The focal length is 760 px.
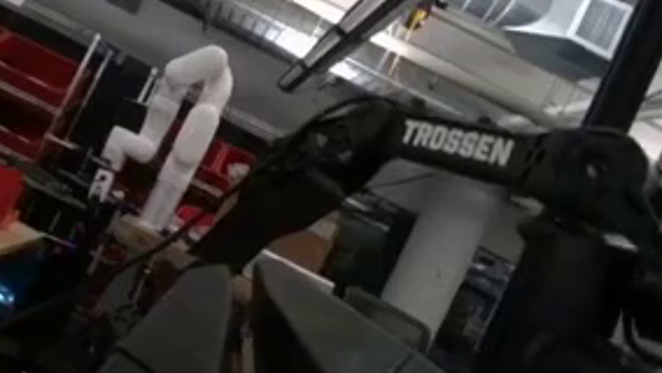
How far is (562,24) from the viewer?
3.612m

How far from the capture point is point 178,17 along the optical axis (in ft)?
15.961

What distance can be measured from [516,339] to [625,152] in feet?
0.470

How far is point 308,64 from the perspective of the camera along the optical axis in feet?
15.643

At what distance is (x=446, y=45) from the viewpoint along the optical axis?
477.2 cm

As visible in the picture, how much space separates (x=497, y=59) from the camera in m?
4.759

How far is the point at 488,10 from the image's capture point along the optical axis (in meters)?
3.700

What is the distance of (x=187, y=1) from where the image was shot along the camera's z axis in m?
4.825

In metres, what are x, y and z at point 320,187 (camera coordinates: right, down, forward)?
(-0.012, 0.001, 0.665)

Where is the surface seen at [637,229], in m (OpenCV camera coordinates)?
(0.190, 0.027, 0.527)

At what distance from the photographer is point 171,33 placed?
4842mm

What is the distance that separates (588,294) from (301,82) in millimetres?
4553

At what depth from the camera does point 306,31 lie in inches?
192.88

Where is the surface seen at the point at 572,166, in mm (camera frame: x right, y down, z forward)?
(160, -14, 556)
